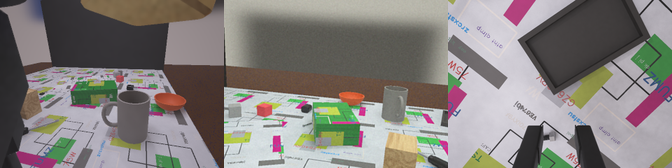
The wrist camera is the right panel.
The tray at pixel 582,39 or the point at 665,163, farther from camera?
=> The point at 665,163.
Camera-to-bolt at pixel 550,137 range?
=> 23.6 centimeters.
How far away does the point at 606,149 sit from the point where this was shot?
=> 25.1 centimeters.
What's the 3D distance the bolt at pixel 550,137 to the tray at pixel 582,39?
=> 14.0 centimeters.
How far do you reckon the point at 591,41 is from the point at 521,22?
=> 9.3 centimeters.
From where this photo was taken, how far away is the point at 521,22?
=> 21.4 centimeters.
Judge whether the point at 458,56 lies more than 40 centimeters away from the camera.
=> No.
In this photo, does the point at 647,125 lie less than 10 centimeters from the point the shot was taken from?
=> No.
